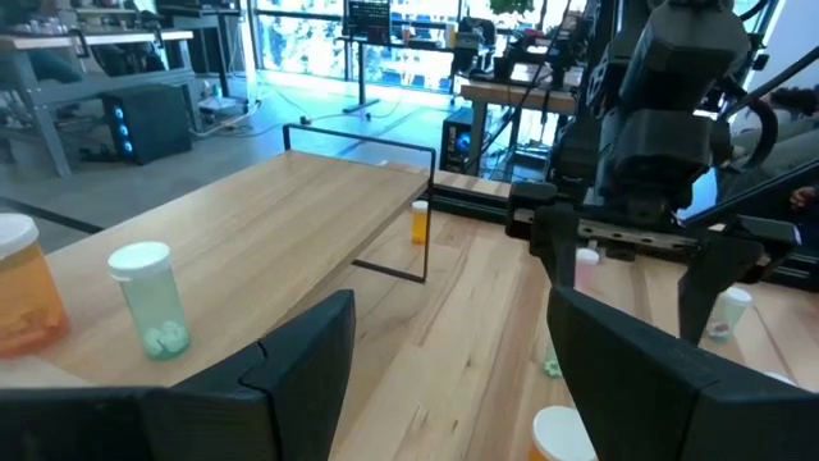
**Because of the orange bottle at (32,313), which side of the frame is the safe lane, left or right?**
Right

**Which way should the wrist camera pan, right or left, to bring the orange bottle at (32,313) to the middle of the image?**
Left

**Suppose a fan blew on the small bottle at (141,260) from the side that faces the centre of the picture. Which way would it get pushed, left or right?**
Left

